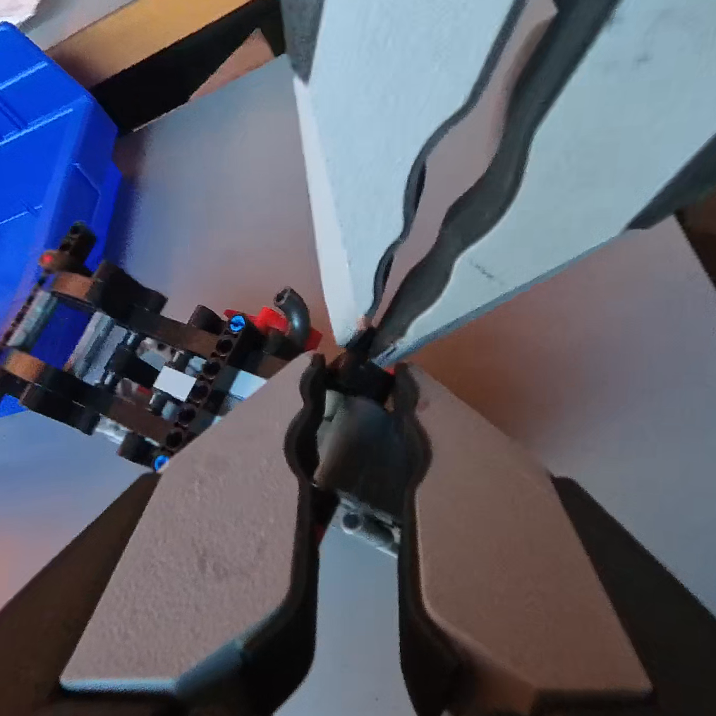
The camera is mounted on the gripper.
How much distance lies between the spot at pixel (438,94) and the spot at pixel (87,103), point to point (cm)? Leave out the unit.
36.6
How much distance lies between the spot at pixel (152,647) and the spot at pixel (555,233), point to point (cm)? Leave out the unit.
8.9
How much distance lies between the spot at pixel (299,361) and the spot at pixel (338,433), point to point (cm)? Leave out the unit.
2.0
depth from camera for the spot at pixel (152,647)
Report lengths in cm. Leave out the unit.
6.4
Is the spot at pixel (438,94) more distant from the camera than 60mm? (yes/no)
Yes.
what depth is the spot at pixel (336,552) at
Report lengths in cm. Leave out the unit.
21.5
